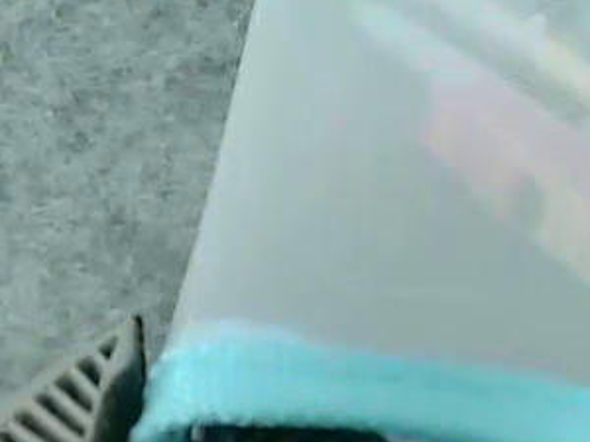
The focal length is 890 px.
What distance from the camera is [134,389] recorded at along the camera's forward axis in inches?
4.70

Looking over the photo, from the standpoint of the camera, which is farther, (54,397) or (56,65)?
(56,65)

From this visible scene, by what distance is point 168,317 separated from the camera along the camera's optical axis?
199 mm

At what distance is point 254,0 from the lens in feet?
0.795

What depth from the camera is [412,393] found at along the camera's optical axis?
0.112 m

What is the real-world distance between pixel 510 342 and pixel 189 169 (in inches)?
3.43

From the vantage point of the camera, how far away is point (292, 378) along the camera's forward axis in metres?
0.110

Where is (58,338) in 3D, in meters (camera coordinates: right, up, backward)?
(-0.054, -0.027, -0.200)

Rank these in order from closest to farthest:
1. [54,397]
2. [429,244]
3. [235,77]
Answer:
[54,397] → [429,244] → [235,77]

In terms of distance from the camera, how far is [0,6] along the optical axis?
244 millimetres

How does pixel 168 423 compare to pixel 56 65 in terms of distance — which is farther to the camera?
pixel 56 65

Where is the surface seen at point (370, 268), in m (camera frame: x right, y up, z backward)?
(0.016, -0.010, -0.187)

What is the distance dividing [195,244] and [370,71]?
5.8cm

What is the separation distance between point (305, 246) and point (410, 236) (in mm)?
22

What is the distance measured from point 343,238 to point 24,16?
4.61 inches

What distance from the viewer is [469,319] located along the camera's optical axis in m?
0.182

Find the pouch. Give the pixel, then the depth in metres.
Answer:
(488,221), 0.193 metres

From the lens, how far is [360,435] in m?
0.106
